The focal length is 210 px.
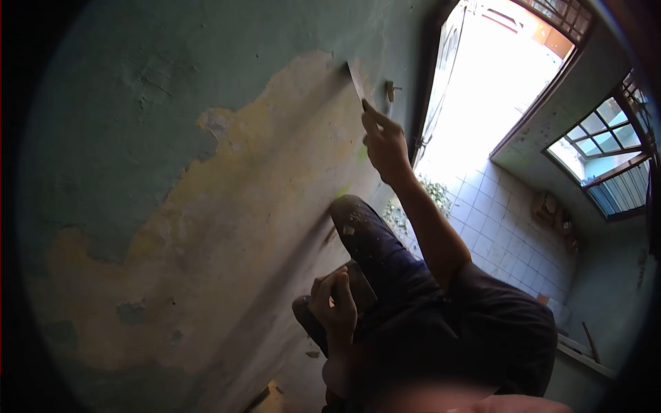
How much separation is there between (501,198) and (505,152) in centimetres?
54.5

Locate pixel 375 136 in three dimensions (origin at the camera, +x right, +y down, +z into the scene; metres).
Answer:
(0.059, -0.114, 0.324)

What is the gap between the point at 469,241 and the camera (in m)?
1.930

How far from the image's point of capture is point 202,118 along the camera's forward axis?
16.7 centimetres

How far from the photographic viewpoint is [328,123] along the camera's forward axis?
403mm

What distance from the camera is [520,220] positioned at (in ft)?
5.821

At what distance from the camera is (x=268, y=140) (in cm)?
27.9

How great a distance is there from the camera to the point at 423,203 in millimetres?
336

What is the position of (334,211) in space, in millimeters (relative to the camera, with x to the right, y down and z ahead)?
(-13, 13, 656)

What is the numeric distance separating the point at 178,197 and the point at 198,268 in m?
0.133

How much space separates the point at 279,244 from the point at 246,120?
12.95 inches

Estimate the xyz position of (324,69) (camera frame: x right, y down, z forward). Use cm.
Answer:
(-2.4, -22.3, 29.2)

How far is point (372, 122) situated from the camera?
0.334 metres

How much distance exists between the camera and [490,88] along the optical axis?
1.988 metres

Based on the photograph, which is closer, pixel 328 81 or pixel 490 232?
pixel 328 81

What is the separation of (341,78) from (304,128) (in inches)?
4.82

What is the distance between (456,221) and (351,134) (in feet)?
6.307

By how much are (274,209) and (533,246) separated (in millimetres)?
2677

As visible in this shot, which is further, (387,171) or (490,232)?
(490,232)

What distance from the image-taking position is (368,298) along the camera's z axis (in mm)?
381
